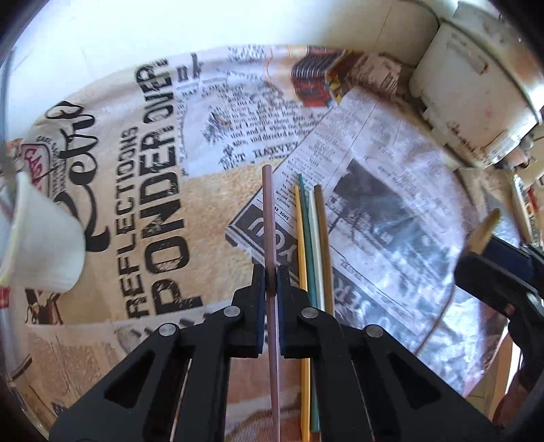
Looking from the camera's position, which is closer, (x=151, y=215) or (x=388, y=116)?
(x=151, y=215)

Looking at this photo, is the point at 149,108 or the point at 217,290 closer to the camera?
the point at 217,290

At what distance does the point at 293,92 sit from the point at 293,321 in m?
0.27

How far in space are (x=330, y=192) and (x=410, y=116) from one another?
9.86 inches

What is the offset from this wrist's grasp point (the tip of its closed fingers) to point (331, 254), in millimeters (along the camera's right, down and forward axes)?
(49, -6, 35)

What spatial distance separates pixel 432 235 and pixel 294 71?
0.29 m

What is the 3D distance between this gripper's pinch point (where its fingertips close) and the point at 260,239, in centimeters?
4.1

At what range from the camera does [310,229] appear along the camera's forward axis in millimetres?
169

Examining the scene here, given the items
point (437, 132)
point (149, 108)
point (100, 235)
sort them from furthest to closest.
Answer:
point (437, 132) → point (149, 108) → point (100, 235)

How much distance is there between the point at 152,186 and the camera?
17.1cm

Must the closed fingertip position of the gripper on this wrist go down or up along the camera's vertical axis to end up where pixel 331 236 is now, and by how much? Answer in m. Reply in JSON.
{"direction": "up", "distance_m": 0.020}

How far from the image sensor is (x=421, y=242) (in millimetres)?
182

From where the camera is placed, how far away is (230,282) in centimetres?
15.1

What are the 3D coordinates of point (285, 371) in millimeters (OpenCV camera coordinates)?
(10, 117, 129)

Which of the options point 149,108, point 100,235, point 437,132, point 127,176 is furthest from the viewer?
point 437,132

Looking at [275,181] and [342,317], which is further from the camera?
[275,181]

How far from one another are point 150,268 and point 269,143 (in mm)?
162

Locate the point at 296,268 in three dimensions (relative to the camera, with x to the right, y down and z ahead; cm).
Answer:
(1.9, 3.9, 16.1)

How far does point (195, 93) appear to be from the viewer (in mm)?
224

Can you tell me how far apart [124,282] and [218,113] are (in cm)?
20.1

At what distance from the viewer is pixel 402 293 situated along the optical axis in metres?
0.16

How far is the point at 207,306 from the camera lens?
0.14 meters

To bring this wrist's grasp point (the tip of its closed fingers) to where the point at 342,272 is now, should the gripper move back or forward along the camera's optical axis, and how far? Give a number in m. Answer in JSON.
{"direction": "forward", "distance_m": 0.030}

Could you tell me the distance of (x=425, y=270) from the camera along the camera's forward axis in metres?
0.17

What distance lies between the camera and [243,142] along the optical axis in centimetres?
19.9

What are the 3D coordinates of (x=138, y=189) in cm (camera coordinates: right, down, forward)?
(-12.8, -2.8, 16.8)

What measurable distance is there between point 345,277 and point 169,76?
0.29 metres
